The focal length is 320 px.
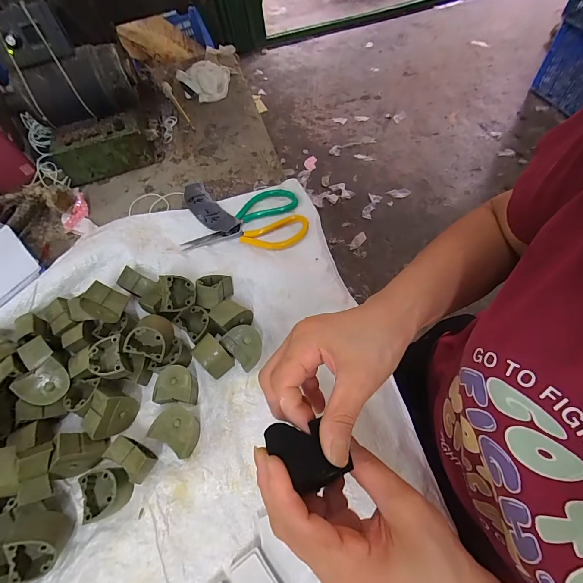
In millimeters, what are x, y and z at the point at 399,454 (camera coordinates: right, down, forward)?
(113, 170, 336)

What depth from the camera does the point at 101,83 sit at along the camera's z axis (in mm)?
491

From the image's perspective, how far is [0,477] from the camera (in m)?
0.303

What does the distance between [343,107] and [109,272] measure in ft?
5.363

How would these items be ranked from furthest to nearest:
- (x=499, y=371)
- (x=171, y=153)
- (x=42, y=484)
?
(x=171, y=153) > (x=42, y=484) > (x=499, y=371)

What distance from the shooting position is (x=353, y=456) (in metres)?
0.220

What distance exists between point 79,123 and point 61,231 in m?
0.181

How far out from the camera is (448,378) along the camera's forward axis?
0.391 meters

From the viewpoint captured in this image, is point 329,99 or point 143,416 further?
point 329,99

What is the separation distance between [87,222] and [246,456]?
1.474ft

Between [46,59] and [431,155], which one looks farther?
[431,155]

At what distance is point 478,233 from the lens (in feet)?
0.992

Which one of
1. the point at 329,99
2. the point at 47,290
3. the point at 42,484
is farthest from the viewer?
the point at 329,99

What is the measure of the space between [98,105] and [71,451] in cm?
50.6

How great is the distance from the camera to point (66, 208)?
54.7 centimetres

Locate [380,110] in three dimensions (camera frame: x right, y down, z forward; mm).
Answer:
(460, -934, 1656)

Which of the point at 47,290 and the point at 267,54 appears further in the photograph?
the point at 267,54

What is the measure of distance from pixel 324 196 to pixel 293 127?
545 millimetres

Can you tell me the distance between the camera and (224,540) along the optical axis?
12.55 inches

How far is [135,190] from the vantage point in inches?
22.28

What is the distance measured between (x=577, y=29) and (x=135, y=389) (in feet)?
7.480

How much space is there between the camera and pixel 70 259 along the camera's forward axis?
450 millimetres

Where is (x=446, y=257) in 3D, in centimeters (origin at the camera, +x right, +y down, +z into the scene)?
(14.0, -3.1, 28.9)
